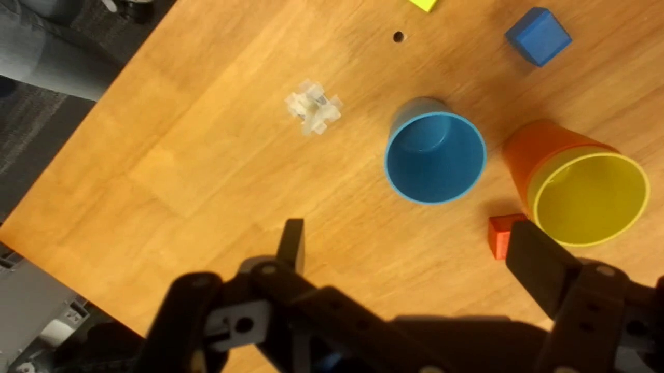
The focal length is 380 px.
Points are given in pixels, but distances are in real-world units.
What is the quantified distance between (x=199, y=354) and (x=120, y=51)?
129.2 centimetres

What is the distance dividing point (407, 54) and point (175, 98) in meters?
0.229

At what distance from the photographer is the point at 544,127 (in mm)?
333

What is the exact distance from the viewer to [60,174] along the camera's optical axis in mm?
434

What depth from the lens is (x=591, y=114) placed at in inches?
13.74

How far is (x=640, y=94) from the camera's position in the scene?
1.106ft

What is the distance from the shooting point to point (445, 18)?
12.71 inches

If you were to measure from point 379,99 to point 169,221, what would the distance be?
0.931ft

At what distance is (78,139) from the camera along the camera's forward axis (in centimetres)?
41.0

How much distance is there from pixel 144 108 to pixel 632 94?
1.503 ft

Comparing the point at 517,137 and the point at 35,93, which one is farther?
the point at 35,93

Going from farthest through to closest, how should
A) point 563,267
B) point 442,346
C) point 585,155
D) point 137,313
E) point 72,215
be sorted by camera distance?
1. point 137,313
2. point 72,215
3. point 585,155
4. point 563,267
5. point 442,346

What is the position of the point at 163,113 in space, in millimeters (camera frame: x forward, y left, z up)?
(386, 172, 77)

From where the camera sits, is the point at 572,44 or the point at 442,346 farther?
the point at 572,44

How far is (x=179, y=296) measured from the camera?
10.1 cm

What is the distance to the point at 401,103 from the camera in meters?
0.360

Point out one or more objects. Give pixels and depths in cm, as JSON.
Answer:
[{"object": "orange cup", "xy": [534, 145], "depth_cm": 31.4}, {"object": "yellow cup", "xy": [591, 201], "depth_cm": 31.4}, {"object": "blue cup", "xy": [436, 157], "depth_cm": 36.2}]

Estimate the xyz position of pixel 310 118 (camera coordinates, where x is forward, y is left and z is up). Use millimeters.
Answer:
(373, 22, 69)
